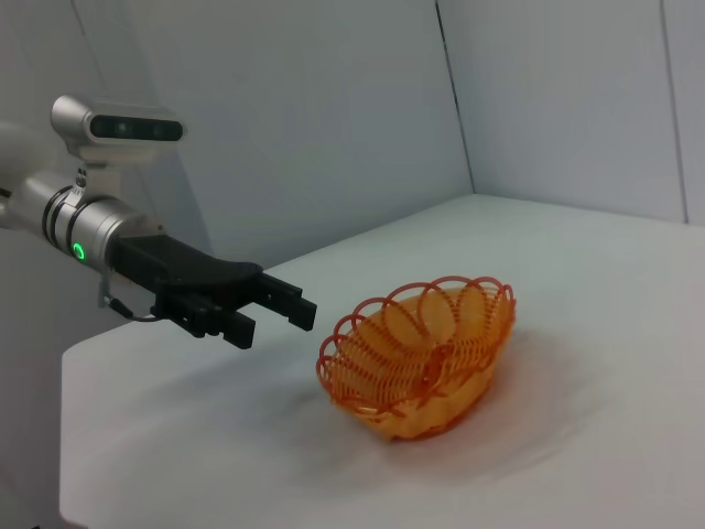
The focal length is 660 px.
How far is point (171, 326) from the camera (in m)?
0.78
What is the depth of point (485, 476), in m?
0.37
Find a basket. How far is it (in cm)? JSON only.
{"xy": [408, 368], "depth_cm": 48.5}
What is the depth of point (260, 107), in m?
0.88
